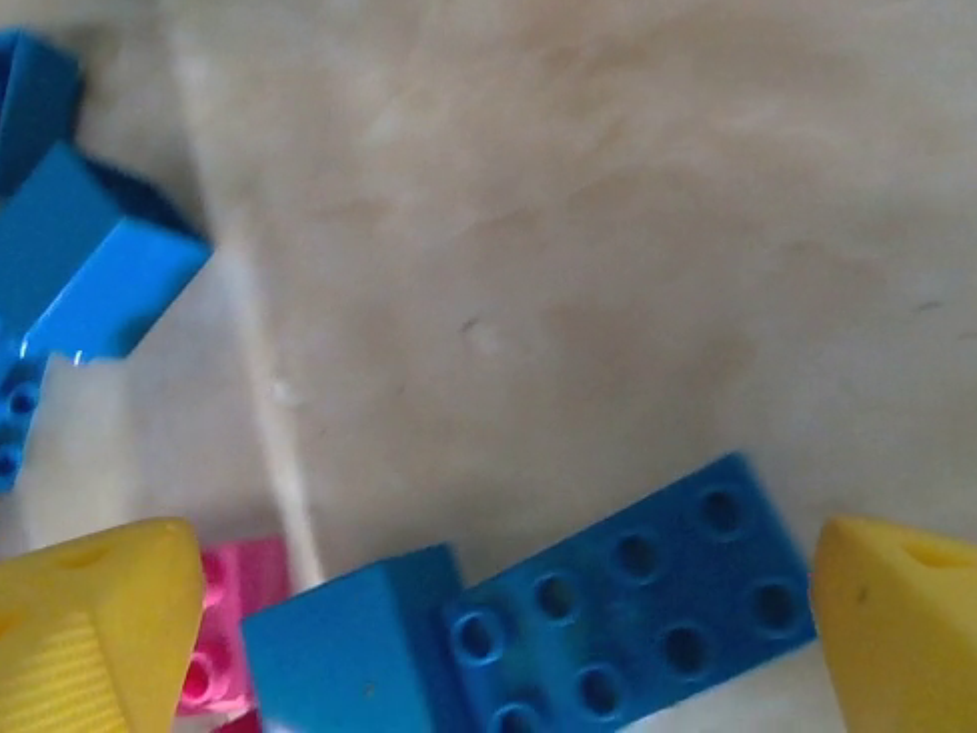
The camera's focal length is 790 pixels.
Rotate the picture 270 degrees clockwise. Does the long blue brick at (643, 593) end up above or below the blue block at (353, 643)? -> Above
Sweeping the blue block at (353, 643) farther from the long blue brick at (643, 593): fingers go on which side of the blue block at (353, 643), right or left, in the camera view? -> Right
